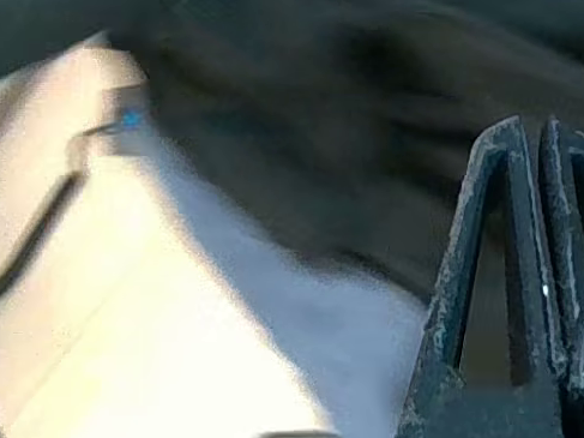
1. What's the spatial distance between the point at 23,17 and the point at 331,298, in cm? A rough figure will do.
19 cm
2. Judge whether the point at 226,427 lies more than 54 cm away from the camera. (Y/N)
Y
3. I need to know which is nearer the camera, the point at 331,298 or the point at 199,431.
The point at 331,298
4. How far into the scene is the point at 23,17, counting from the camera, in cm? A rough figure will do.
21 cm
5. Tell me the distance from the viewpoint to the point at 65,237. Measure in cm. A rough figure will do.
142 cm
